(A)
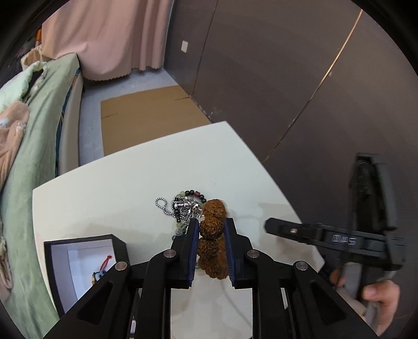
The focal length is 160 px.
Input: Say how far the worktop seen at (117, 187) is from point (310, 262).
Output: The distance separating the worktop seen at (117, 187) and point (310, 262) is roughly 345mm.
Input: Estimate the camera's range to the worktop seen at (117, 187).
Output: The camera sees the worktop seen at (117, 187) at a depth of 218mm.
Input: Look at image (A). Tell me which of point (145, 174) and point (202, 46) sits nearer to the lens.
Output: Comparing point (145, 174) and point (202, 46), the smaller distance from the camera belongs to point (145, 174).
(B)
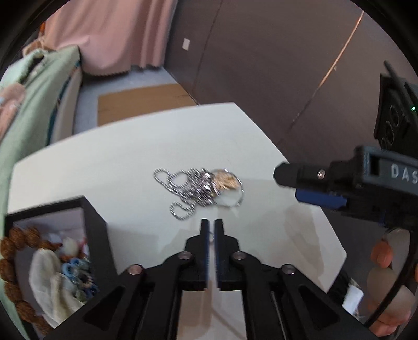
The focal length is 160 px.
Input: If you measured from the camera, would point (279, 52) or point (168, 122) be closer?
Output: Measured from the camera, the closer of point (279, 52) and point (168, 122) is point (168, 122).
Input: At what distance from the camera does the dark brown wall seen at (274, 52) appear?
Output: Seen from the camera, the dark brown wall seen at (274, 52) lies at a depth of 456mm.
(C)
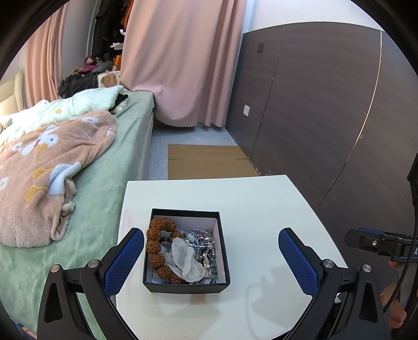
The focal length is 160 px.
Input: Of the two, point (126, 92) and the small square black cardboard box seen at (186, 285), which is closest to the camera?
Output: Point (126, 92) and the small square black cardboard box seen at (186, 285) differ in depth, and the closer of them is the small square black cardboard box seen at (186, 285).
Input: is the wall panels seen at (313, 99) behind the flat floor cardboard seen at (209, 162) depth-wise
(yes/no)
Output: No.
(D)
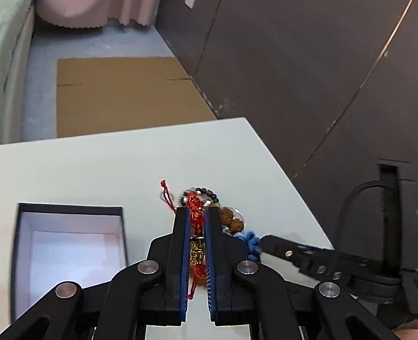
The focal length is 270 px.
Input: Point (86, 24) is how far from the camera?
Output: The estimated depth of point (86, 24) from the camera is 1250mm.
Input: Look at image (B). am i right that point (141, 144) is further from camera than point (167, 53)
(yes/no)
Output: No.
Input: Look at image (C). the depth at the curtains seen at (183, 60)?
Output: The distance from the camera to the curtains seen at (183, 60) is 1155mm.
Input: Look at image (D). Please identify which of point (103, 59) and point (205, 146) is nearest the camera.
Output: Depth-wise, of point (103, 59) and point (205, 146), the nearer is point (205, 146).
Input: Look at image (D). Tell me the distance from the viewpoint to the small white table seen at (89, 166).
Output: The z-distance from the camera to the small white table seen at (89, 166) is 320mm.
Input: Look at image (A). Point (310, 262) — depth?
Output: In camera coordinates, point (310, 262) has a depth of 215mm.
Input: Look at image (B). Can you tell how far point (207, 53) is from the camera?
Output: The distance between the lens and point (207, 53) is 762mm.
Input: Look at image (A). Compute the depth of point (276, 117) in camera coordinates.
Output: From where the picture was taken, point (276, 117) is about 590mm away.
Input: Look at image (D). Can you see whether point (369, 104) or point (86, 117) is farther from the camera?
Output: Depth comparison of point (369, 104) and point (86, 117): the farther is point (86, 117).
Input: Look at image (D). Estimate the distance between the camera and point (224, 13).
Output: The distance between the camera and point (224, 13) comes out to 991mm.
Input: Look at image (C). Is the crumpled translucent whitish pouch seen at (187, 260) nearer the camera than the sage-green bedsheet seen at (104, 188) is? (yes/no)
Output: Yes.
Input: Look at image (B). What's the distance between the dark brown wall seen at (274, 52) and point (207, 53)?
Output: In the real scene, the dark brown wall seen at (274, 52) and point (207, 53) are separated by 492mm, point to point.
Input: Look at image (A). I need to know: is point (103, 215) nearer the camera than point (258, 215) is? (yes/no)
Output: Yes.
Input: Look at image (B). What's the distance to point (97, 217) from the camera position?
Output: The z-distance from the camera to point (97, 217) is 106mm.
